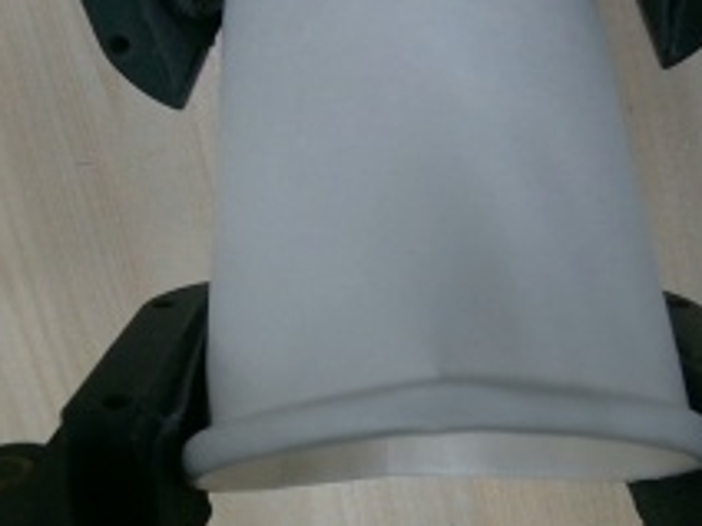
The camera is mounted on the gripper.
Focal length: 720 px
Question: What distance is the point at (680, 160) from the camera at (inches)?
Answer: 6.7

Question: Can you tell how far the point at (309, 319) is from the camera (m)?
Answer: 0.060

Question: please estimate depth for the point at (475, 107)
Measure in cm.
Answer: 6.3

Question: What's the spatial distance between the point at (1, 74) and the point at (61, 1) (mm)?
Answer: 28

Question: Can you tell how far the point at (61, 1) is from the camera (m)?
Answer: 0.196

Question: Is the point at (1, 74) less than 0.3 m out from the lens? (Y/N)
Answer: Y

